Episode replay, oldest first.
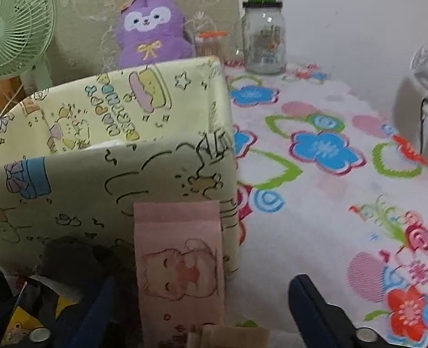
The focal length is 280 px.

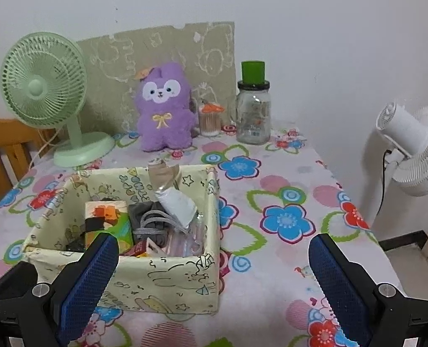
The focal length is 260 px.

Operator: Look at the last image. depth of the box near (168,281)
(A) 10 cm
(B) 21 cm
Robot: (B)
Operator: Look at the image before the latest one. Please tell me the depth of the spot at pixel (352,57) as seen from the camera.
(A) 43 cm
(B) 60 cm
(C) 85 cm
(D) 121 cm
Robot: (B)
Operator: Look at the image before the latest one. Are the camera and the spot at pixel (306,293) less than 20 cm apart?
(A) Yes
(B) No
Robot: (A)
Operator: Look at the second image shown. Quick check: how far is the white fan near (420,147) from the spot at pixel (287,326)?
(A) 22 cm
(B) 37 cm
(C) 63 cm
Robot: (C)
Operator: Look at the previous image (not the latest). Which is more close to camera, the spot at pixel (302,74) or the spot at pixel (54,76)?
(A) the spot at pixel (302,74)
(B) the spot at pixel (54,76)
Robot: (A)
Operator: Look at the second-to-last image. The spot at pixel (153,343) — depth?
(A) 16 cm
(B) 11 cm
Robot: (B)
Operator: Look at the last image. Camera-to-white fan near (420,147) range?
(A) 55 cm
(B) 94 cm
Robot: (A)
